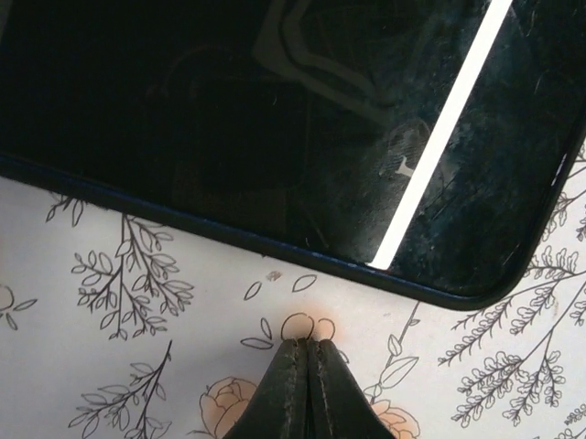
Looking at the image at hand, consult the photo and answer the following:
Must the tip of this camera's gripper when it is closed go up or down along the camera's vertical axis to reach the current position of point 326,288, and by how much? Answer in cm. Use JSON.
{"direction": "up", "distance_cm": 1.8}

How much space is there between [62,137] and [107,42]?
0.02 meters

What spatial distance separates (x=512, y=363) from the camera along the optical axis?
0.11 meters

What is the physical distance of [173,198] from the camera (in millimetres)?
76

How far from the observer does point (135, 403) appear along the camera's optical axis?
93 mm

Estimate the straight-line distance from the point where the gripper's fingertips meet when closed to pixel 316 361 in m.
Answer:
0.01

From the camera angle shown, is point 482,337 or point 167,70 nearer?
point 167,70

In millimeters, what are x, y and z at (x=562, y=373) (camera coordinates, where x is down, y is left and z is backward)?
(45, -79, -113)

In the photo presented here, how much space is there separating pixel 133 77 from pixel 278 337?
6.4 cm

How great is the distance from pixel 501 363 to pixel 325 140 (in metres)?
0.08

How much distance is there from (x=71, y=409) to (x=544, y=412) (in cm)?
12.8

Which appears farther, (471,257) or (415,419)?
(415,419)

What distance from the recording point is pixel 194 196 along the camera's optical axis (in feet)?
0.25

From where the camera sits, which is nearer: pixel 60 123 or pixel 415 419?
pixel 60 123

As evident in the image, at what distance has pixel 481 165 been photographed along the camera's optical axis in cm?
8.3

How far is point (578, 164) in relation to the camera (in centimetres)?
10.1

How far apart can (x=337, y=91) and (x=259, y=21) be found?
1.9 centimetres

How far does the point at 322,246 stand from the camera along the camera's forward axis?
82 millimetres

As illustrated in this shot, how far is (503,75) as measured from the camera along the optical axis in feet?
0.27

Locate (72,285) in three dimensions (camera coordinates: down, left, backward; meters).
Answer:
(0.014, 0.047, -0.085)

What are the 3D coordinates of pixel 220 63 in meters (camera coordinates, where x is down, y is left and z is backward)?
(-0.029, 0.013, -0.073)

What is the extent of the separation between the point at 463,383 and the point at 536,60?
0.08 m

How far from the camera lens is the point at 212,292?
0.09 m

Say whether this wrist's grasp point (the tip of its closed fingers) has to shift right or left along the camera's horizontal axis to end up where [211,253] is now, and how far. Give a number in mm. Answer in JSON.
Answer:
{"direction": "left", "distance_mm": 22}

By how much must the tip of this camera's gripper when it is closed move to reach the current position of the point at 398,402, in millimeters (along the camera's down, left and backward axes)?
(15, -25, -10)
